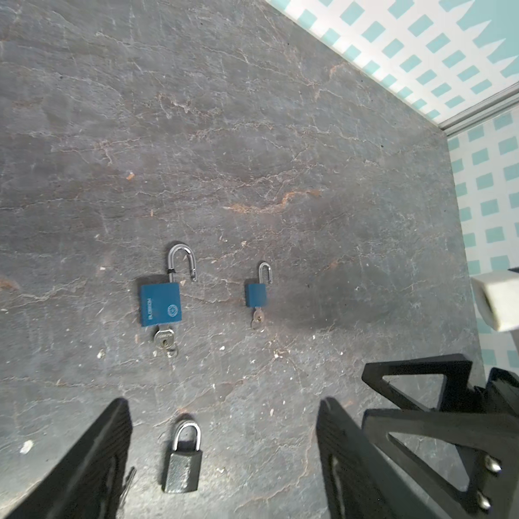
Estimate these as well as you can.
Question: Work out where to send the fingers, relative to themselves, to reach the black metal padlock.
Answer: 2.9 centimeters to the left, 17.7 centimeters down, 8.7 centimeters forward.

